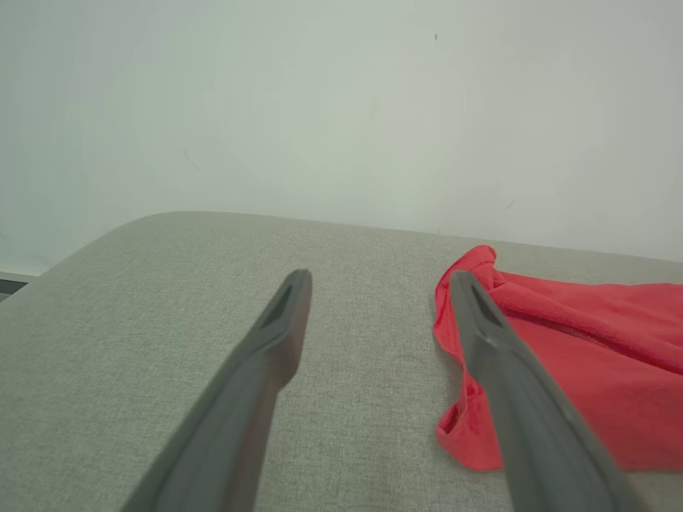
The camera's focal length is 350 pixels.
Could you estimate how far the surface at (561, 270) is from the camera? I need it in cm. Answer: It's about 37.6 cm away.
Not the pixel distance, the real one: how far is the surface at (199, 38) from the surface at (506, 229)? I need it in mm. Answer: Roughly 607 mm in a straight line.
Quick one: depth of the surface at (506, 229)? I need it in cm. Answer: It's about 62.6 cm away.
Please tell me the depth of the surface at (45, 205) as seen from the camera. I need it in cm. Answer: The depth is 70.9 cm.
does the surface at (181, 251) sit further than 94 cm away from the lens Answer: no
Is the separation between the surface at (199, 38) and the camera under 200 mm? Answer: no
